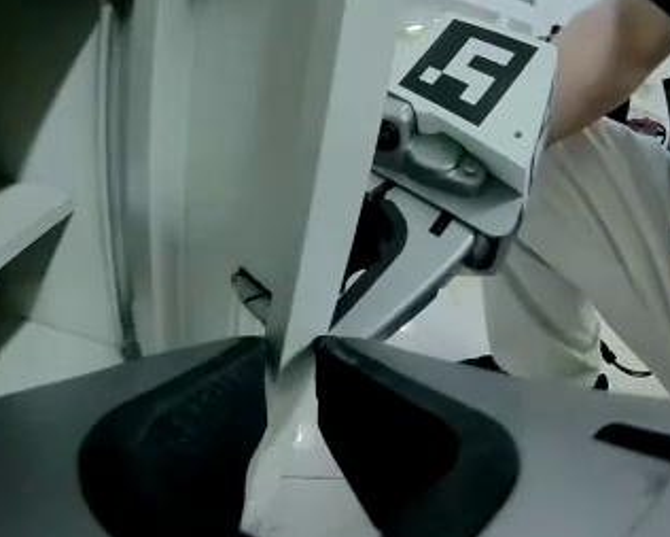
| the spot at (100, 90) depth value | 20.4 cm |
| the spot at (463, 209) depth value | 14.4 cm |
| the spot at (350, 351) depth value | 10.1 cm |
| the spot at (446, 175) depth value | 14.3 cm |
